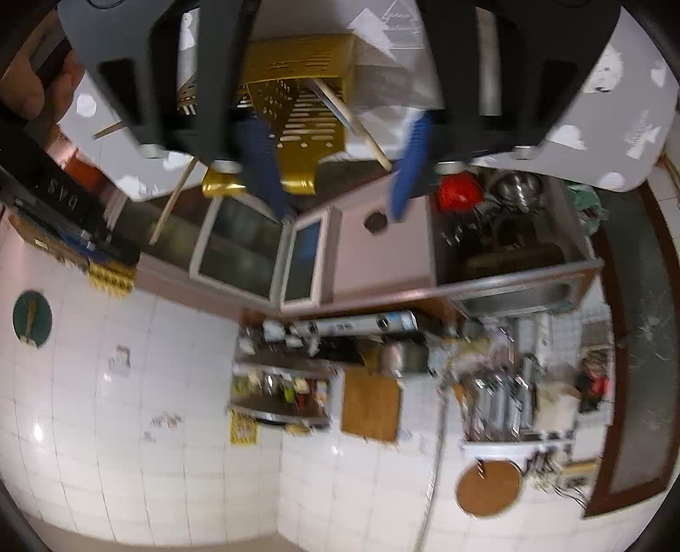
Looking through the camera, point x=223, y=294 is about 1.23 meters away.
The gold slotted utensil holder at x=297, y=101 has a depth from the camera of 0.24 meters.
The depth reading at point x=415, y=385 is 1.38 meters.
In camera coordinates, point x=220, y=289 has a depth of 1.22 meters.
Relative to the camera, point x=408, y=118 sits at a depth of 0.27 meters.
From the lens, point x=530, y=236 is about 1.14 meters away.
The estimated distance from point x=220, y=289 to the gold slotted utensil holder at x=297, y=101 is 1.15 meters.
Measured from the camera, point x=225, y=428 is 1.58 meters away.
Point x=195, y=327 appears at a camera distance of 1.60 meters.
